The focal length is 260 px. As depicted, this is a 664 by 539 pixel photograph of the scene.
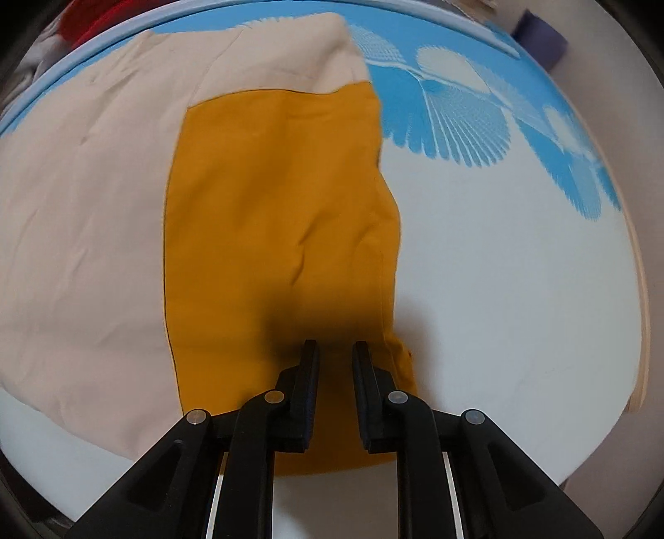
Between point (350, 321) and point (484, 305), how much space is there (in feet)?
0.34

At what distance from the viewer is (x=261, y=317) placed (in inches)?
4.90

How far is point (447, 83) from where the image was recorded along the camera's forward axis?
229 millimetres

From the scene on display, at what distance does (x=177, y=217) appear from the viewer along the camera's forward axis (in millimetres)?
133

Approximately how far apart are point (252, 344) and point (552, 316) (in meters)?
0.25

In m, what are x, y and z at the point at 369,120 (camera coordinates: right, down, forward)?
(0.028, -0.124, 0.170)

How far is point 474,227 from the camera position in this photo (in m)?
0.18

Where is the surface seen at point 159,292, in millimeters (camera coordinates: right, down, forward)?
(-98, 7, 121)

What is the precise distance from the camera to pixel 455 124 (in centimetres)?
20.5

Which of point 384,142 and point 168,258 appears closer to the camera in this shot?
point 168,258

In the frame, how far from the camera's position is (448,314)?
0.16 meters

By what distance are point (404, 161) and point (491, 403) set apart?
0.643 feet

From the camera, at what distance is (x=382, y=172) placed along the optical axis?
0.17 metres

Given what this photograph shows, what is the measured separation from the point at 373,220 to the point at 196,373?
0.13 meters

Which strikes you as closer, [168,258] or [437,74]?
[168,258]

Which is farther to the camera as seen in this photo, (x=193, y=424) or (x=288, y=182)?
(x=288, y=182)

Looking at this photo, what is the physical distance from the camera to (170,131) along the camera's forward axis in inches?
5.89
